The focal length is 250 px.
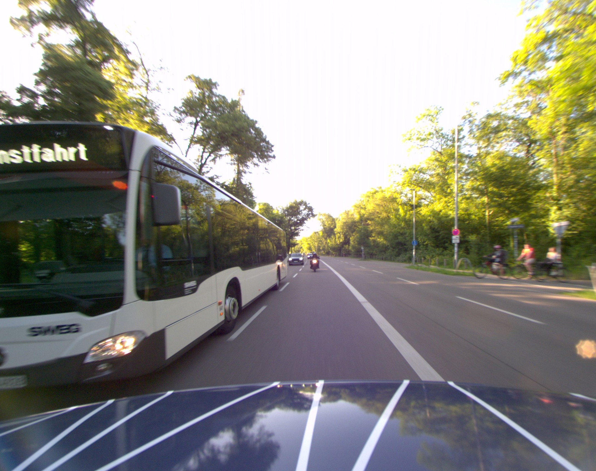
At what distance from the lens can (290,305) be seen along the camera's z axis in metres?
8.08

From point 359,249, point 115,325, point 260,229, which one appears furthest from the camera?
point 359,249

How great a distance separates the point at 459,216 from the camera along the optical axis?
27.1 metres

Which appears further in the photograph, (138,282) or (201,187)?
(201,187)

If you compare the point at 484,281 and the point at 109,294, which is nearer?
the point at 109,294

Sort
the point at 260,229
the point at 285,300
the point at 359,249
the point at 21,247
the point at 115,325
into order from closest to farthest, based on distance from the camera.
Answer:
the point at 115,325
the point at 21,247
the point at 260,229
the point at 285,300
the point at 359,249

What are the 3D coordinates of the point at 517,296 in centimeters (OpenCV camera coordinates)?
(721, 197, 743)

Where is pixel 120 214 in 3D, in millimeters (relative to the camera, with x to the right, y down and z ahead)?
(-1865, -215, 2906)

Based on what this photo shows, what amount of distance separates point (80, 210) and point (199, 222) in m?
1.36

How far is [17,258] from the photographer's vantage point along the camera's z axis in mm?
3937

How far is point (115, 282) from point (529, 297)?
1047cm

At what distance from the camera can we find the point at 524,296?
731 centimetres

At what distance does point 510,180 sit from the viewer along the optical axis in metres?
18.4

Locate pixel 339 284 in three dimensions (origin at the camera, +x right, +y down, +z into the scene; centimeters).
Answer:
(212, 243, 1210)

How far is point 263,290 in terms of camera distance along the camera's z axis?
25.9 feet

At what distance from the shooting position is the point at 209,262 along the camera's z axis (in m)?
4.29

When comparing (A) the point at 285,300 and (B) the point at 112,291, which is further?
(A) the point at 285,300

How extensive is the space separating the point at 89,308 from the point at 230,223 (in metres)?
3.08

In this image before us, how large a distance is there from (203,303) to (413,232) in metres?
32.0

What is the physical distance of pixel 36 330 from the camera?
266 cm

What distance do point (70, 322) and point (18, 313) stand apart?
46 cm

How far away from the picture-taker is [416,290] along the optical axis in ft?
30.0

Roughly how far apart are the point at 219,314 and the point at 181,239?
1446 millimetres
